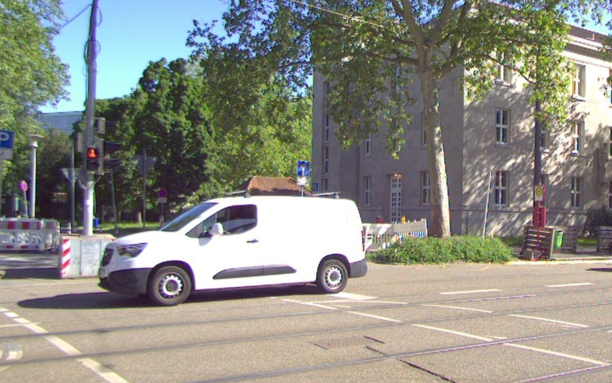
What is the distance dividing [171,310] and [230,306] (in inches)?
33.7

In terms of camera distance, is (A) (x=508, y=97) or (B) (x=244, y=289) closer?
(B) (x=244, y=289)

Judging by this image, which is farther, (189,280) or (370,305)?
(189,280)

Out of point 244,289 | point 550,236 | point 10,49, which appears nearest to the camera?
point 244,289

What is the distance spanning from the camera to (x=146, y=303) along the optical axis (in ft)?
33.6

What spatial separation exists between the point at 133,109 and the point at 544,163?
37073 mm

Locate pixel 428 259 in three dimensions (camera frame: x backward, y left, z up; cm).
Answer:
(-1906, -404, -216)

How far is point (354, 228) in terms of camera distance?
462 inches

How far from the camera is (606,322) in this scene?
25.5 feet

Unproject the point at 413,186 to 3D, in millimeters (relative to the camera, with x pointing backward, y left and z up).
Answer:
(-36356, -6680, 315)

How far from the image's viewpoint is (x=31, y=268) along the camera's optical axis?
15.5 m

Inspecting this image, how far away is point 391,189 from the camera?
39.3 metres

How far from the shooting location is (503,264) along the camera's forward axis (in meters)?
18.2

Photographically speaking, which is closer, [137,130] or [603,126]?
[603,126]

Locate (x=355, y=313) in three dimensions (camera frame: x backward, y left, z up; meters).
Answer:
(-8.73, -0.74, -1.73)

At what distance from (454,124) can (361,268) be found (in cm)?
2279

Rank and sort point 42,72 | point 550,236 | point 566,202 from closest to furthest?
point 550,236
point 566,202
point 42,72

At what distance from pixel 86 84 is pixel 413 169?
79.3 ft

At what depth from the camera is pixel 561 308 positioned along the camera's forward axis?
8.88m

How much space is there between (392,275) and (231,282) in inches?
204

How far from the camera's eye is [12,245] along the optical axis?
2081 centimetres

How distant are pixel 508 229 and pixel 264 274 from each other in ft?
85.0

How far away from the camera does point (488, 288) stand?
37.4ft
